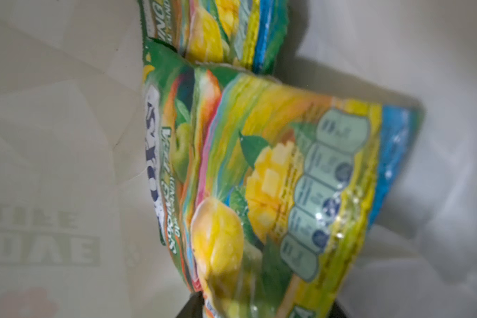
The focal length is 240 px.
Estimate the straight-line distance from the gripper tips to the green-yellow snack packet at x=286, y=198. I need it in meters. A rough figure will do. Answer in JSON.
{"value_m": 0.05}
